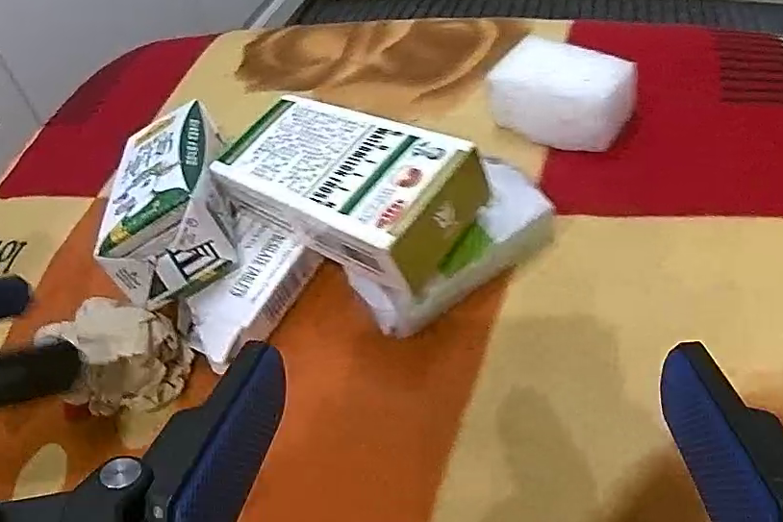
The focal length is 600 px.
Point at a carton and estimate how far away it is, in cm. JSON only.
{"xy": [381, 197], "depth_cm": 19.1}
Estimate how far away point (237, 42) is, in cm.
40.3
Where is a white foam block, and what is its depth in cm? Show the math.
Position in the image: (557, 93)
Edge pixels: (488, 78), (631, 113)
Size in pixels = √((631 - 488)² + (113 - 78)²) = 147 px
Actual size ≈ 6.6 cm
Distance = focal length · actual size / size in pixels = 600 · 6.6 / 147 = 26.9 cm
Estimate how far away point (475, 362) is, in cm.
20.2
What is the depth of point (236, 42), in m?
0.404
